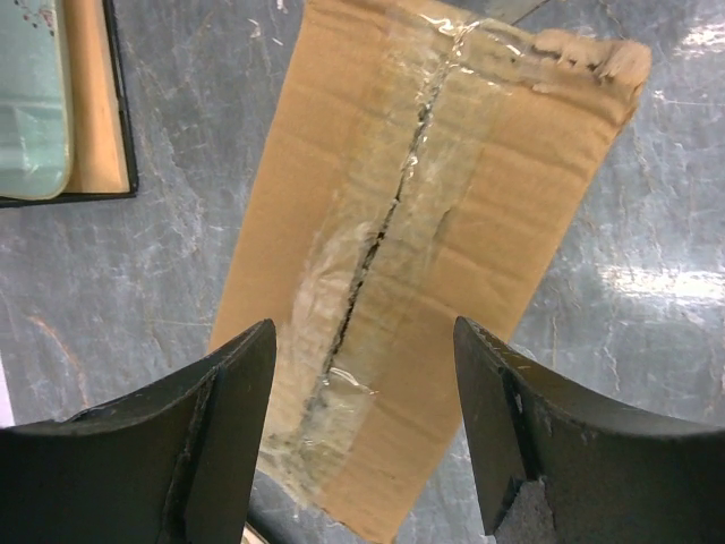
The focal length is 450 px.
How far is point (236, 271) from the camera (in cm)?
18.7
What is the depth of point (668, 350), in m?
0.263
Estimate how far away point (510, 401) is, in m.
0.091
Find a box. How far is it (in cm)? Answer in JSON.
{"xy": [442, 136], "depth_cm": 14.4}
